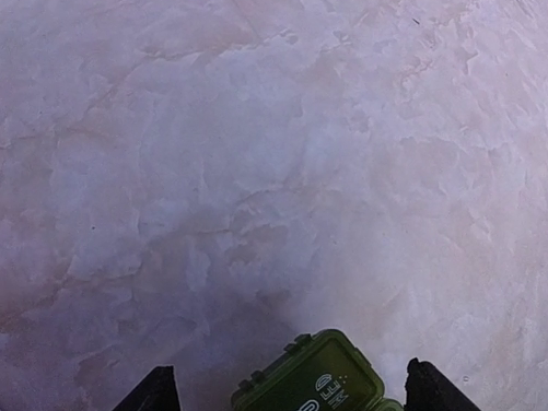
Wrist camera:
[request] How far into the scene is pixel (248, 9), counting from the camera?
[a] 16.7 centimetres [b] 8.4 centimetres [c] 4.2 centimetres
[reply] [a]
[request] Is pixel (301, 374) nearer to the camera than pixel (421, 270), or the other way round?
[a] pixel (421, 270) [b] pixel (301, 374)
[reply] [b]
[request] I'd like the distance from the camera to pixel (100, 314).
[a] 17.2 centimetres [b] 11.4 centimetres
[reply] [b]
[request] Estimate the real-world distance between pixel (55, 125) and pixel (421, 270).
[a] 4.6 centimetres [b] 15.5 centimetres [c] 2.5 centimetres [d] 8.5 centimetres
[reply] [b]
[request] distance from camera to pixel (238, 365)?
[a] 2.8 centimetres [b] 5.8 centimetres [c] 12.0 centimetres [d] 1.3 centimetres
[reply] [c]
